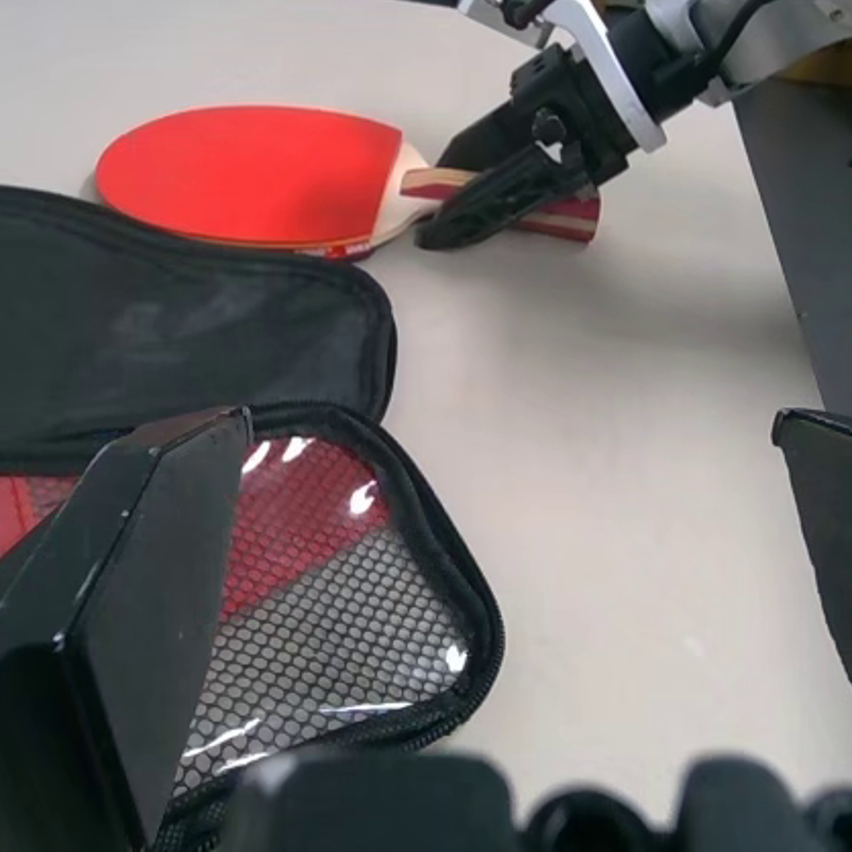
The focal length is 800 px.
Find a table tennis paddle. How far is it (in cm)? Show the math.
Position in the image: (312, 180)
Edges: (102, 156), (446, 197)
Apparent span = sqrt((446 - 102)^2 + (197 - 156)^2) = 346 px
True span ≈ 18.4 cm
Depth = focal length * true span / apparent span = 800 * 18.4 / 346 = 42.5 cm
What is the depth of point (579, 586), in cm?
24.9
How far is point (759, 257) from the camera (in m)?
0.409
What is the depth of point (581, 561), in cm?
25.7
